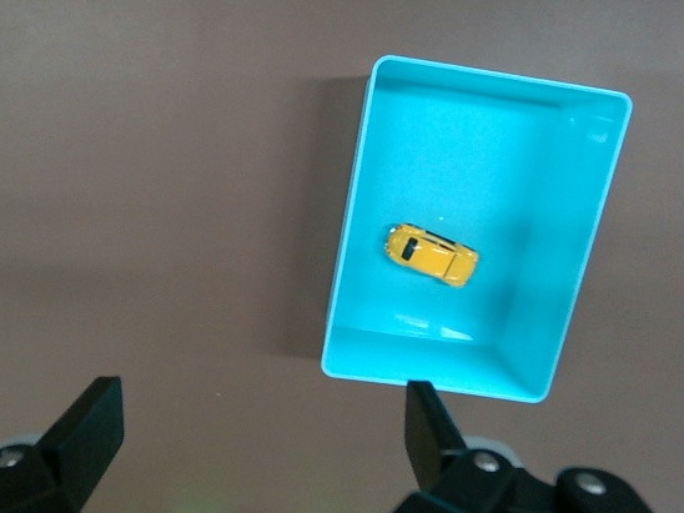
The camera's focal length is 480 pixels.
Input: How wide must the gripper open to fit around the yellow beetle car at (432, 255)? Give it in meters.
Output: About 0.04 metres.
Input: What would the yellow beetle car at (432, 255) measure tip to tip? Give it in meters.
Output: 0.10 metres or so.
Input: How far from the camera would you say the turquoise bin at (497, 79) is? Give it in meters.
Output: 0.45 metres.
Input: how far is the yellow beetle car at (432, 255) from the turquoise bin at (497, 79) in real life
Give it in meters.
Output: About 0.20 metres.
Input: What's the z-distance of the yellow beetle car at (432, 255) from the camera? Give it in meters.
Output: Close to 0.54 metres.
